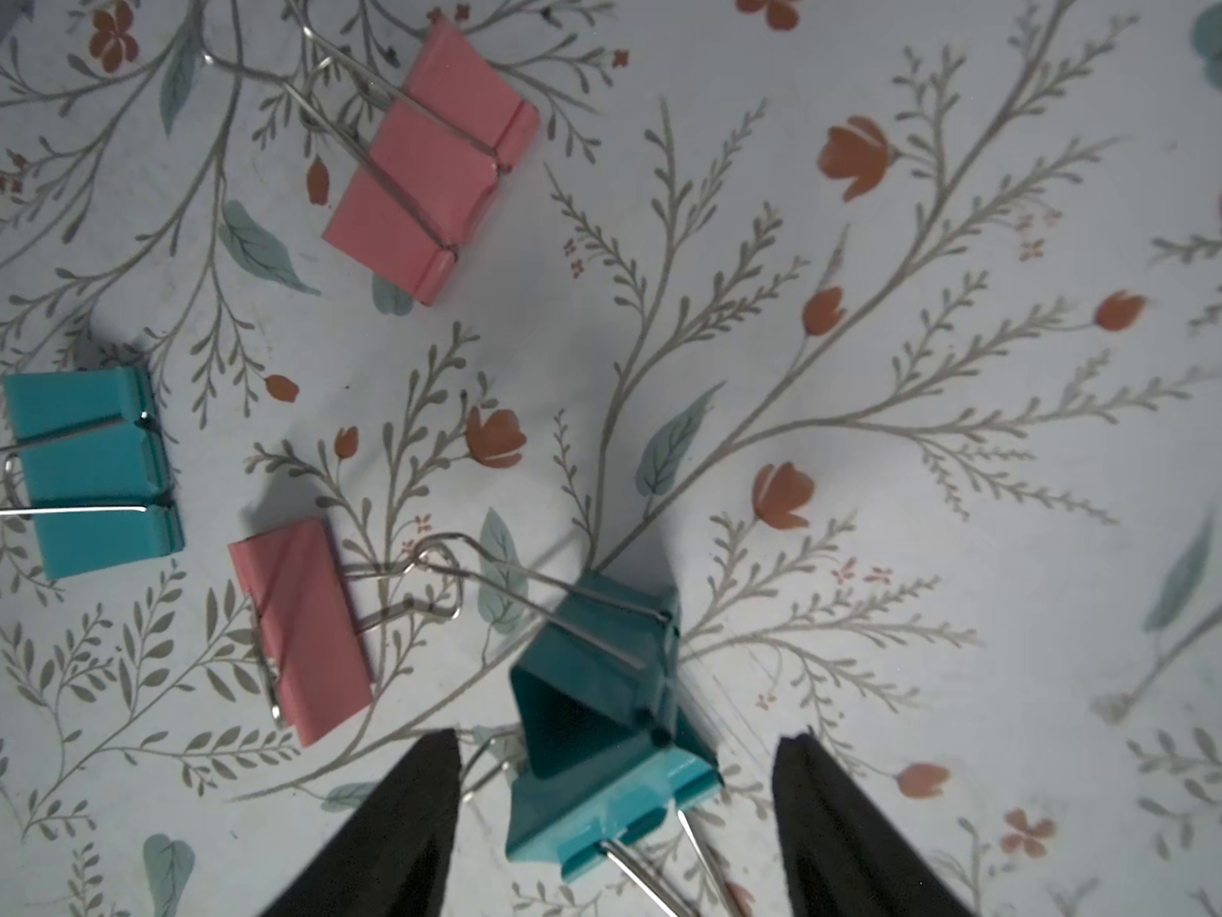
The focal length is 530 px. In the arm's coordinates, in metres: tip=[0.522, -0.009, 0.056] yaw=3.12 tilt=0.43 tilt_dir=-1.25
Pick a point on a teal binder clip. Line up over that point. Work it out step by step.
Teal binder clip: at (88, 445)
Where the gripper would land: (650, 659)
Offset right in the picture ≈ -0.148 m
Offset up in the picture ≈ 0.051 m
Picture right, in the arm's axes = (cos(yaw), sin(yaw)) = (cos(3.12), sin(3.12)) = (-1.000, 0.022)
Picture up, in the arm's axes = (-sin(yaw), cos(yaw)) = (-0.022, -1.000)
Move = offset right × picture right + offset up × picture up = -0.148 × (-1.000, 0.022) + 0.051 × (-0.022, -1.000) = (0.147, -0.054) m
New position = tip + move = (0.522, -0.009) + (0.147, -0.054) = (0.669, -0.063) m
Distance to move = √(0.147² + (-0.054)²) = 0.157 m
Lined up before the move (within 0.02 m)? 0.157 ≥ 0.02, so no
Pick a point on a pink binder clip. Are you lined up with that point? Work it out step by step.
Pink binder clip: at (459, 128)
Where the gripper would land: (650, 659)
Offset right in the picture ≈ -0.042 m
Offset up in the picture ≈ 0.118 m
Picture right, in the arm's axes = (cos(yaw), sin(yaw)) = (cos(3.12), sin(3.12)) = (-1.000, 0.022)
Picture up, in the arm's axes = (-sin(yaw), cos(yaw)) = (-0.022, -1.000)
Move = offset right × picture right + offset up × picture up = -0.042 × (-1.000, 0.022) + 0.118 × (-0.022, -1.000) = (0.039, -0.119) m
New position = tip + move = (0.522, -0.009) + (0.039, -0.119) = (0.561, -0.128) m
Distance to move = √(0.039² + (-0.119)²) = 0.125 m
Lined up (within 0.02 m)? 0.125 ≥ 0.02, so no
